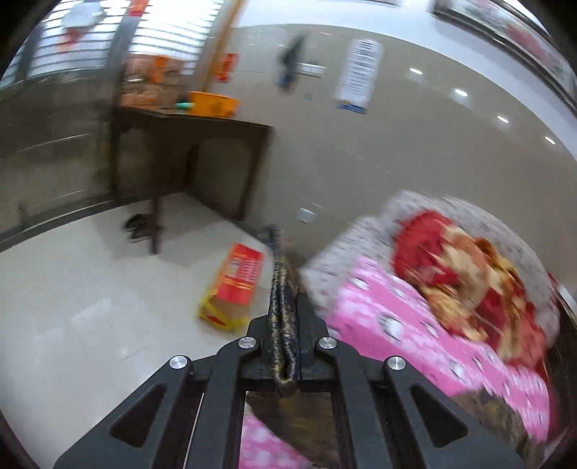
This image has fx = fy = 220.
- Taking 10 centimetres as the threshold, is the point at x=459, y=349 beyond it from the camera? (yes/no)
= Yes
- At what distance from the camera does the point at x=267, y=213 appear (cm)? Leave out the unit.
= 166.0
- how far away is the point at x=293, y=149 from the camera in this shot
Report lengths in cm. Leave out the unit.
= 140.5
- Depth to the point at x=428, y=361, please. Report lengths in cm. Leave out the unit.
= 28.3
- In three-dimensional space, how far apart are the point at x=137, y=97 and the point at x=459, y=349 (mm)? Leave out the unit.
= 1979
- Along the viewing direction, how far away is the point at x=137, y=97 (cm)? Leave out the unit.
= 100.3
